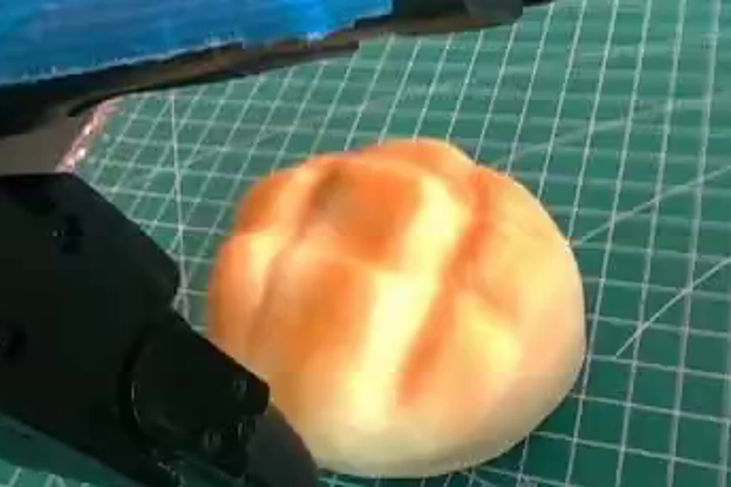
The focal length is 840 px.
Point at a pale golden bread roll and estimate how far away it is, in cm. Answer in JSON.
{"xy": [398, 286], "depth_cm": 14.9}
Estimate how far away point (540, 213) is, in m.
0.168
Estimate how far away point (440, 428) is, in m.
0.144
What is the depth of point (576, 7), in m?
0.258
